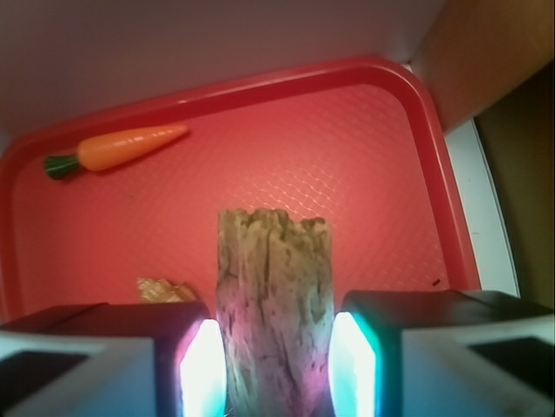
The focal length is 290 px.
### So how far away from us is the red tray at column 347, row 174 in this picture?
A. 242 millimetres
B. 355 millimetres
A

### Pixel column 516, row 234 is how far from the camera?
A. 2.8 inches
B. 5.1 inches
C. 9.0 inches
C

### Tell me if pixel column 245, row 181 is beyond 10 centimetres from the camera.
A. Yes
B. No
A

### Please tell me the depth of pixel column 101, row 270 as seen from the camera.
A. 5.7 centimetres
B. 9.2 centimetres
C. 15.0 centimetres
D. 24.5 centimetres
D

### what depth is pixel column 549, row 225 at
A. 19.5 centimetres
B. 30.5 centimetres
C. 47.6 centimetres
A

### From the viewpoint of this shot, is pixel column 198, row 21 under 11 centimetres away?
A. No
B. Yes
A

